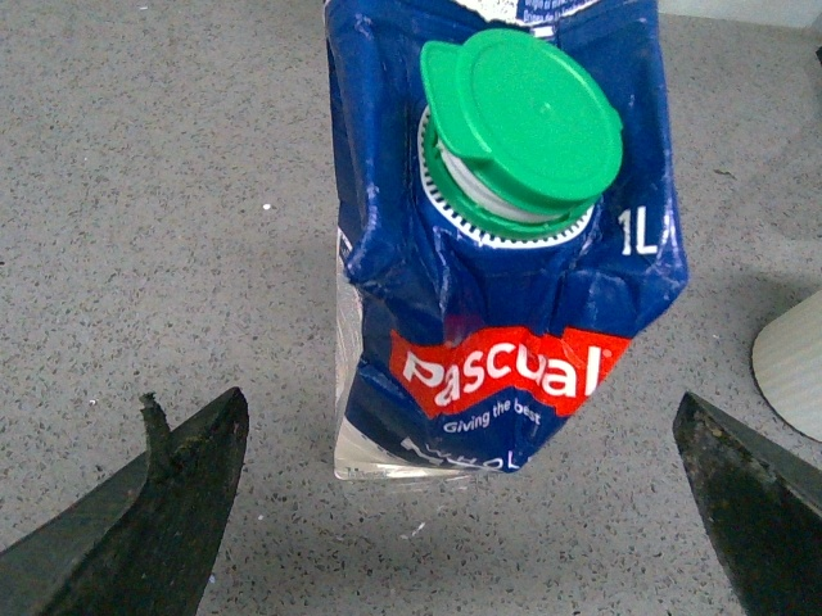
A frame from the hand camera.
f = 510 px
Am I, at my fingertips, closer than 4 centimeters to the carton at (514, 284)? yes
